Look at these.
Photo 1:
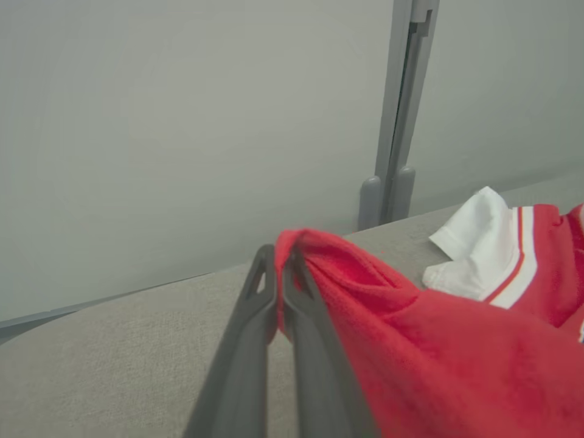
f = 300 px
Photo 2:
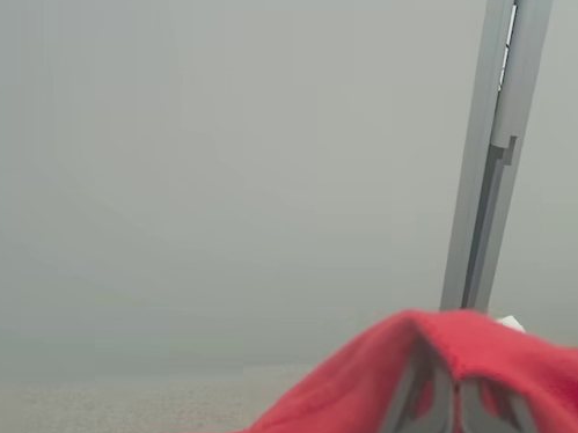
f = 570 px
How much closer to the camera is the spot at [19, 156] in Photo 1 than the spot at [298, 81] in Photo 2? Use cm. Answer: 21.8 cm
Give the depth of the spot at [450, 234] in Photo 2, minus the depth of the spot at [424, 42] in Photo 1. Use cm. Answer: 21.6 cm
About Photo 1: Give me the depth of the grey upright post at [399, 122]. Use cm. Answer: 52.2 cm
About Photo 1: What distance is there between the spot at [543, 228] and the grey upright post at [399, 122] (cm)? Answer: 32.0 cm
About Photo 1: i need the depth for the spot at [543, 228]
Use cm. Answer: 25.6 cm
